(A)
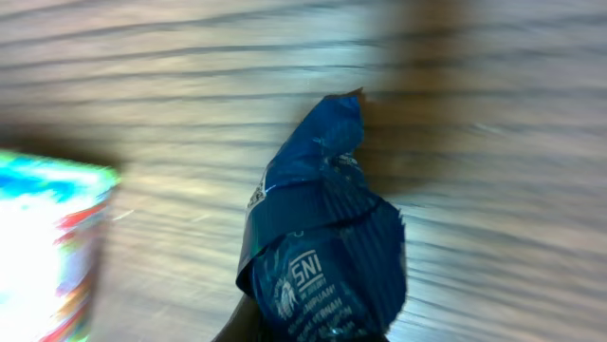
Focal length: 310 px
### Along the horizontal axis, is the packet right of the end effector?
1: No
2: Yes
1

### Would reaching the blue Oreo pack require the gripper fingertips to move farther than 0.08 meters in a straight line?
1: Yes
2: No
2

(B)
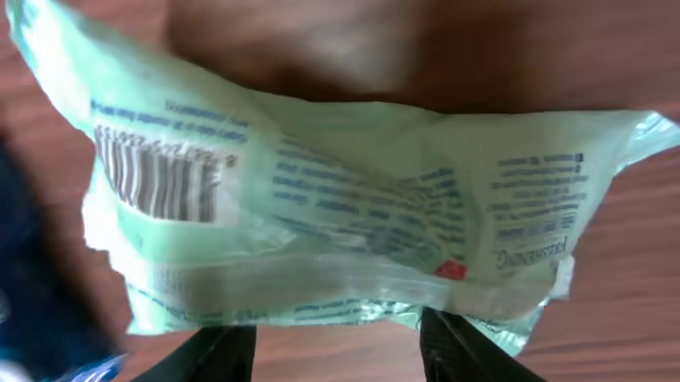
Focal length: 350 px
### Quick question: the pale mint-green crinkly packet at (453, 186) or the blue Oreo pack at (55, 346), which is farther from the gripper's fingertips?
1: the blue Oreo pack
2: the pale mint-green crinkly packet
1

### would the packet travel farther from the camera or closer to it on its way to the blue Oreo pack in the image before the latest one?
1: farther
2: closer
2

